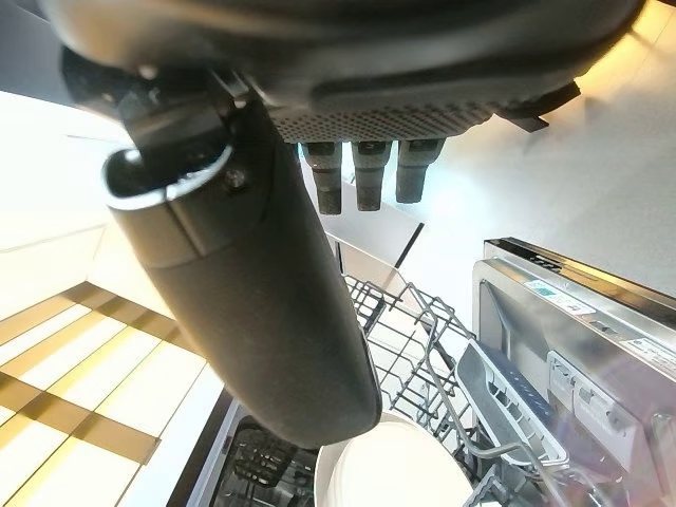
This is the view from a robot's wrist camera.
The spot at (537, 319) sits 0.390 m from the camera.
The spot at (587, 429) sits 0.303 m from the camera.
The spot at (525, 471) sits 0.261 m from the camera.
